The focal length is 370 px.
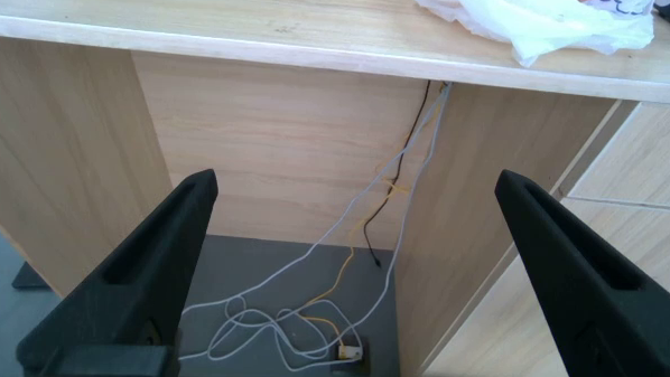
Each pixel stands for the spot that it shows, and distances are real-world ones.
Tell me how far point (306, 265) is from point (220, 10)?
1.04m

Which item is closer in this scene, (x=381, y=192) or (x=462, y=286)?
(x=462, y=286)

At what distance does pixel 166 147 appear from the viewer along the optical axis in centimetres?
107.4

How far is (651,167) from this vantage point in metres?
0.37

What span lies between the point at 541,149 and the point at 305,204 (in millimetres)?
819

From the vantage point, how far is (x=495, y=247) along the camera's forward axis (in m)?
0.59

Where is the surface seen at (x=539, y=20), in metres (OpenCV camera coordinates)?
(0.160, -0.132, 0.294)

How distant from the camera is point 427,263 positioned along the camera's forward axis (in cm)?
93.6

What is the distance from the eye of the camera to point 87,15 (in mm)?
304

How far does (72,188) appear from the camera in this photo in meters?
0.70

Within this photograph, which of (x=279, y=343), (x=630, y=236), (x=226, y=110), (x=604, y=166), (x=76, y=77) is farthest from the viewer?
(x=279, y=343)

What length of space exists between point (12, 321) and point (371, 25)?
1425 mm

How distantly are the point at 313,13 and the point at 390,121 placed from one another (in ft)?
2.06

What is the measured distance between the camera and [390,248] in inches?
52.86

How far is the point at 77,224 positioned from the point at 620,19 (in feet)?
2.93

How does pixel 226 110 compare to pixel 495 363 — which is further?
pixel 226 110

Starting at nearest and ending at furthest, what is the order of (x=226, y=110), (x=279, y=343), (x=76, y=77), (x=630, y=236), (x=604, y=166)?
(x=604, y=166)
(x=630, y=236)
(x=76, y=77)
(x=226, y=110)
(x=279, y=343)

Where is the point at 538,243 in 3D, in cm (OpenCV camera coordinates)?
(5.8, 1.6, 10.6)

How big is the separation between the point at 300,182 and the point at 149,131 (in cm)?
44.3

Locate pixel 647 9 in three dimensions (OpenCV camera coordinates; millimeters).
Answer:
(296, -170, 358)

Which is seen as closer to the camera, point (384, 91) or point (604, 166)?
point (604, 166)

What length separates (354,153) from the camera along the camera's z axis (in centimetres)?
105.5

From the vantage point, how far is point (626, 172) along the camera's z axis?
0.38m
